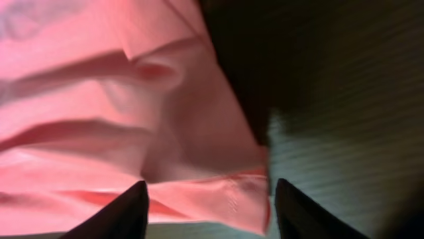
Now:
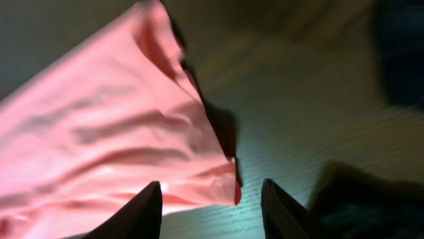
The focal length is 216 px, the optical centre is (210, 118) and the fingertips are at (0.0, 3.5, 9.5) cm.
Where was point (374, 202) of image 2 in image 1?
out of view
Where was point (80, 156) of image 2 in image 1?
out of view
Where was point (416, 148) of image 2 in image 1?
out of view
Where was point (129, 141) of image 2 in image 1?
[65, 108]
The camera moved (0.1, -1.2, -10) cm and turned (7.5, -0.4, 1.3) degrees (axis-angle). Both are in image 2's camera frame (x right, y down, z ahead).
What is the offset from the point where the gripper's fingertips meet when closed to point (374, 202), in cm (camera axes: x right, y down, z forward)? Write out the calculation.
In image 1: out of view, so can't triangulate
Estimated depth: about 18.6 cm
Right of the camera: about 14.4 cm
Down from the camera: about 7.3 cm
Offset = (right, down, depth) - fingertips = (14.4, 7.3, 18.6) - (0.0, 3.5, 9.5) = (14.4, 3.8, 9.1) cm
Between the fingers? no
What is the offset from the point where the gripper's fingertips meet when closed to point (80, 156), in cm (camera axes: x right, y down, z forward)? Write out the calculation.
In image 1: out of view, so can't triangulate
Estimated depth: about 26.9 cm
Right of the camera = (x - centre x) * depth / focal length = (80 - 210) * 26.9 / 216 = -16.2 cm
Down from the camera = (y - centre y) * depth / focal length = (156 - 118) * 26.9 / 216 = 4.7 cm
Offset = (right, down, depth) - fingertips = (-16.2, 4.7, 26.9) - (0.0, 3.5, 9.5) = (-16.2, 1.2, 17.4) cm
Between the fingers? no
